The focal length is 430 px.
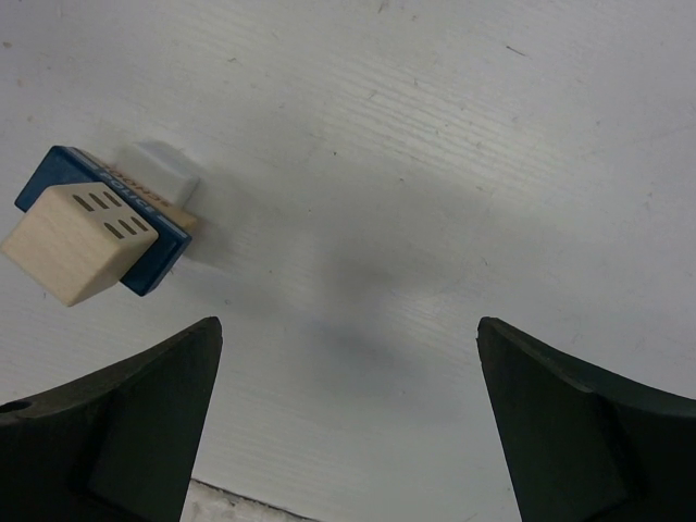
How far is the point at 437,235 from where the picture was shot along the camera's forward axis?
20.7cm

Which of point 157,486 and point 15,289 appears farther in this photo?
point 15,289

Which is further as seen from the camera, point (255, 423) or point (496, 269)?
point (255, 423)

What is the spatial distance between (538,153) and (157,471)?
194 millimetres

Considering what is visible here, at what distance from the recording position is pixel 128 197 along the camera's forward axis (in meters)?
0.16

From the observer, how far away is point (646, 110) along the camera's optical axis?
0.19 metres

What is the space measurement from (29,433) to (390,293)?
166 mm

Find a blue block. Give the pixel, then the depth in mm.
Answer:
(152, 256), 166 mm

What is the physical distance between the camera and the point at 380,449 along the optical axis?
0.23 meters

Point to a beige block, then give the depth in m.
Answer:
(78, 237), 0.133 m

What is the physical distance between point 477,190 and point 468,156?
0.02 m

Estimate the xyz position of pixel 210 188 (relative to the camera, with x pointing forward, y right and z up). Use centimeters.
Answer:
(20.2, -6.9, 3.7)

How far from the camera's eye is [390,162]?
0.20 m

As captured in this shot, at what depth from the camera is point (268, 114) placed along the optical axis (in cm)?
19.4

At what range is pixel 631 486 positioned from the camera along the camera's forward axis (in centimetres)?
6.9

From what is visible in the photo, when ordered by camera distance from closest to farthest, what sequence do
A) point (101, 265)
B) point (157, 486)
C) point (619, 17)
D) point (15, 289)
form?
point (157, 486) < point (101, 265) < point (619, 17) < point (15, 289)

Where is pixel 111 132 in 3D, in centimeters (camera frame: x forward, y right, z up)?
(19.6, -11.3, 6.3)

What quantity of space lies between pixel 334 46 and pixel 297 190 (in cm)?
6.6

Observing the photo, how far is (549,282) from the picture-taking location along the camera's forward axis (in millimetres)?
213
